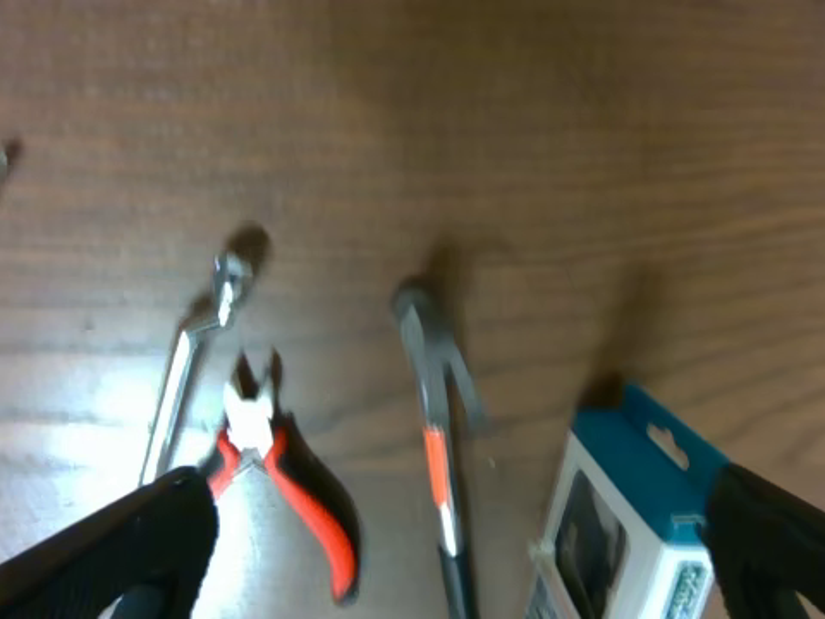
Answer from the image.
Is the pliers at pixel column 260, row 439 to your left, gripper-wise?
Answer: yes
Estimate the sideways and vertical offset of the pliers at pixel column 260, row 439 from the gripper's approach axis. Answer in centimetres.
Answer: left 6.9 cm, down 5.7 cm
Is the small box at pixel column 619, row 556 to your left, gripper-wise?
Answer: no
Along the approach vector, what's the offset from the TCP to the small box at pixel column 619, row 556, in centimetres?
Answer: 6.2 cm
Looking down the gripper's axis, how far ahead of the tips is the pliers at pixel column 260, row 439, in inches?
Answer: 3.6 in
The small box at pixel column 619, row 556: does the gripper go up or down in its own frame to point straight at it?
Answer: down
